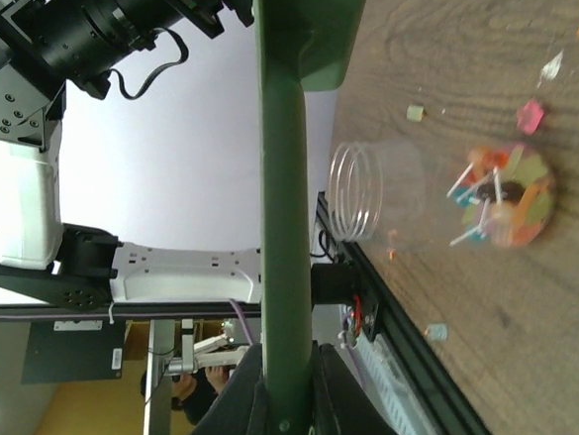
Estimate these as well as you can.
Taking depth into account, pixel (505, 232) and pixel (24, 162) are 395 mm apart.
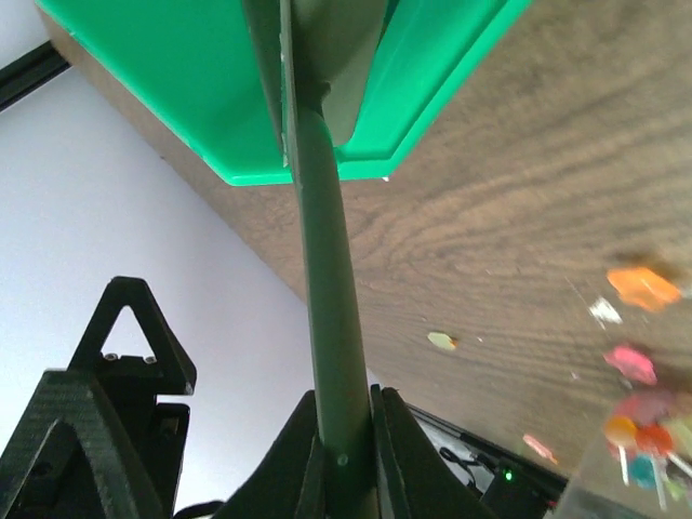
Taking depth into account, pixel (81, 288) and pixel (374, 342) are 414 mm apart.
